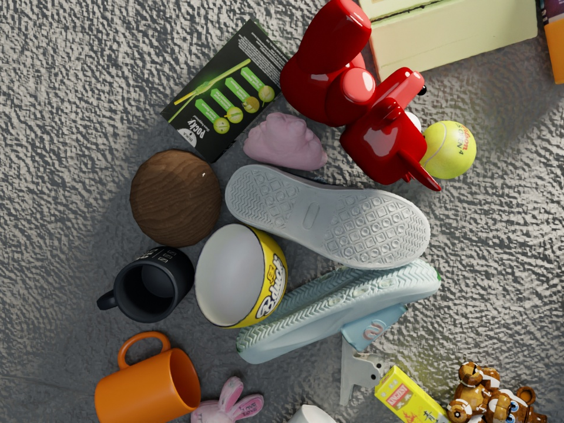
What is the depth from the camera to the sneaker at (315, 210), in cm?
60.9
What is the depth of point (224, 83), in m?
0.606
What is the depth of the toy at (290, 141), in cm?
59.6
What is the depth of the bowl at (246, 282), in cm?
62.0
